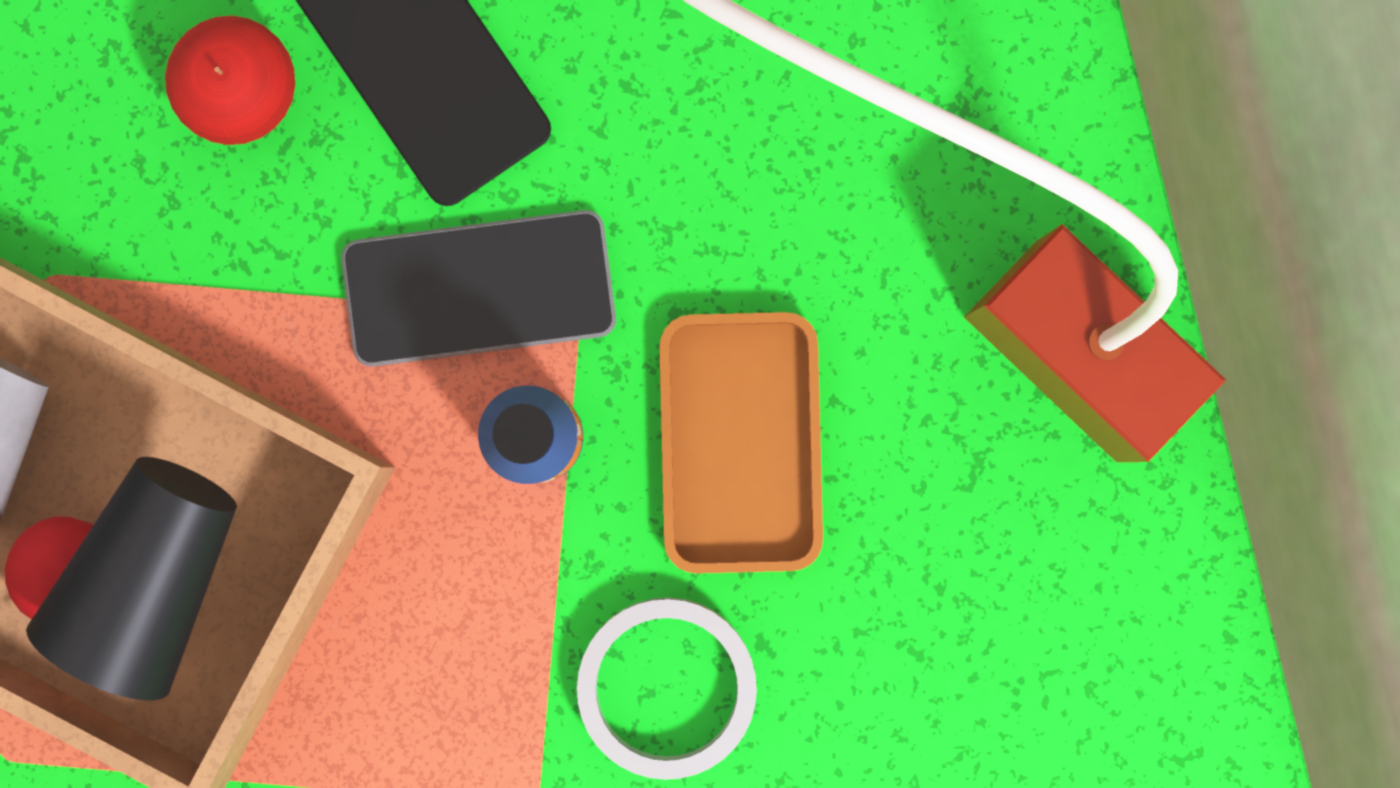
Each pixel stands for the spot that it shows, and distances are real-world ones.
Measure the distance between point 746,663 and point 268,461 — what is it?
0.918 ft

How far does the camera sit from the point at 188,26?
5.022 feet

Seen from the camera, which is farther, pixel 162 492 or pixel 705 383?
pixel 705 383

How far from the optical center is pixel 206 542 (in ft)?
4.607

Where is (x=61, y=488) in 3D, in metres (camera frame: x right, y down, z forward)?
(-0.345, 0.051, 1.519)

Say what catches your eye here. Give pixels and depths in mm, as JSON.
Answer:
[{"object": "tray", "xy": [741, 442], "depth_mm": 1522}, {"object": "phone", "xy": [478, 288], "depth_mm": 1517}]

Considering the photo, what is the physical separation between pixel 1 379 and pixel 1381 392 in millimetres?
702

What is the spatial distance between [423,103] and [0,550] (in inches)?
13.07

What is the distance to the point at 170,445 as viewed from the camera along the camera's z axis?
1.519 m

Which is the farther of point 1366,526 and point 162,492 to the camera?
point 1366,526

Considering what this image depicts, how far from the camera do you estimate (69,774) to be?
59.85 inches

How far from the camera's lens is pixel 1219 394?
1832mm

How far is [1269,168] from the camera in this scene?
153.6cm

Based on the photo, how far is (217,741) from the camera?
4.736 feet

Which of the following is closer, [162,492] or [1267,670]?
[162,492]

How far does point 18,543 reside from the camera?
57.89 inches

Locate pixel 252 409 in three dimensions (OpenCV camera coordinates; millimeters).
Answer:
(-230, 8, 1448)

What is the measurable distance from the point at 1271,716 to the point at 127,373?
64.5 cm
